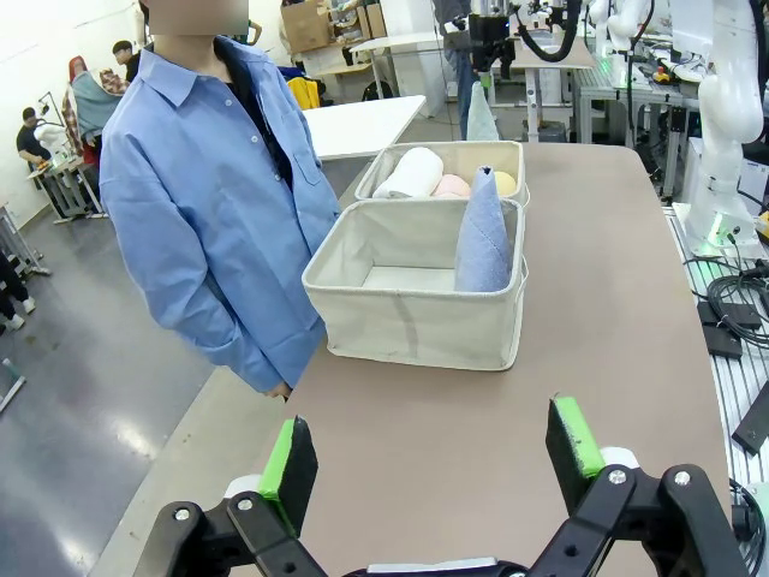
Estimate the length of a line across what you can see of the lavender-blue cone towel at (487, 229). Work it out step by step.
True size ≈ 6.4 cm
Edges: (460, 229), (506, 229)
Size in pixels = 506 - 460 = 46 px
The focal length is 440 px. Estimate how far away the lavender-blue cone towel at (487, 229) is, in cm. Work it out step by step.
Distance = focal length · true size / size in pixels = 440 · 6.4 / 46 = 61.2 cm
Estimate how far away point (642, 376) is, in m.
0.508
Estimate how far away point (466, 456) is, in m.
0.486
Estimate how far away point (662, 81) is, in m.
1.610
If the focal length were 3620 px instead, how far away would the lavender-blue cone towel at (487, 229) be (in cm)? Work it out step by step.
Distance = focal length · true size / size in pixels = 3620 · 6.4 / 46 = 503.7 cm
